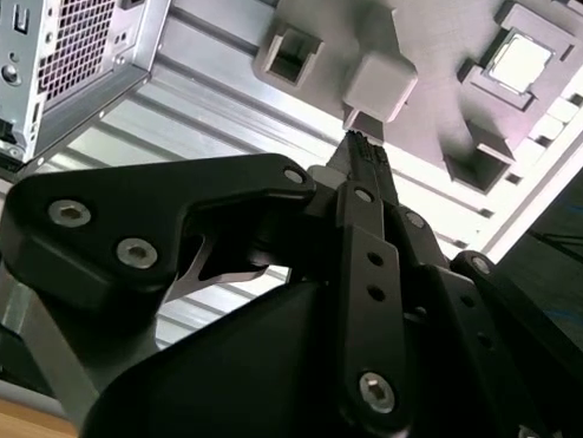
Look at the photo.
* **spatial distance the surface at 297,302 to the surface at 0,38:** 19.0 centimetres
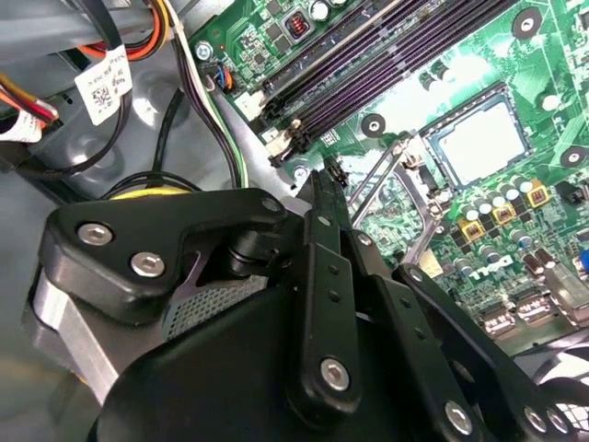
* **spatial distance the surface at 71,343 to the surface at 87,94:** 5.9 centimetres
